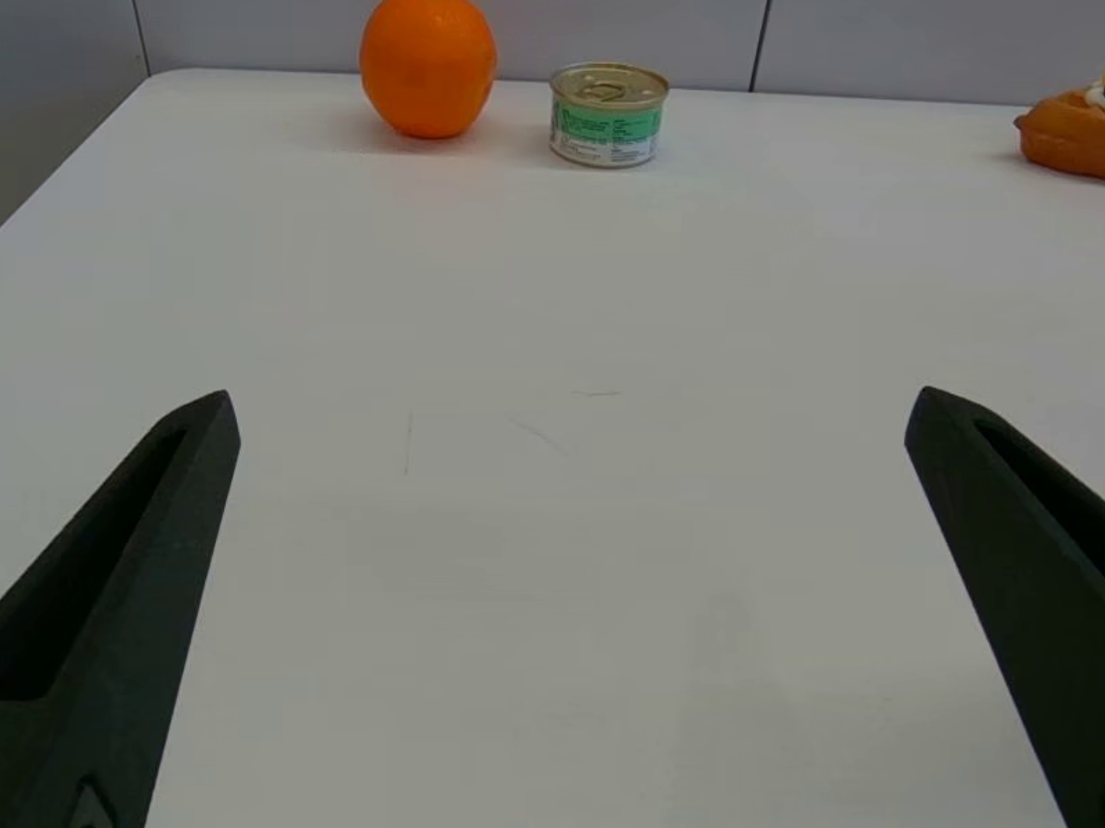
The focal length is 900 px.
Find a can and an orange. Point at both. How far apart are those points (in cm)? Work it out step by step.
Can: pixel (611, 94), depth ≈ 47.8 cm
Orange: pixel (427, 36), depth ≈ 46.4 cm
Gap across the image ≈ 10.1 cm
Depth gap = 47.8 - 46.4 = 1.4 cm
Total distance = sqrt(gap across the image^2 + depth gap^2) = sqrt(10.1^2 + 1.4^2) = 10.2 cm
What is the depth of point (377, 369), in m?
0.34
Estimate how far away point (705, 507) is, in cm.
28.6
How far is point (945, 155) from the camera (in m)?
0.52
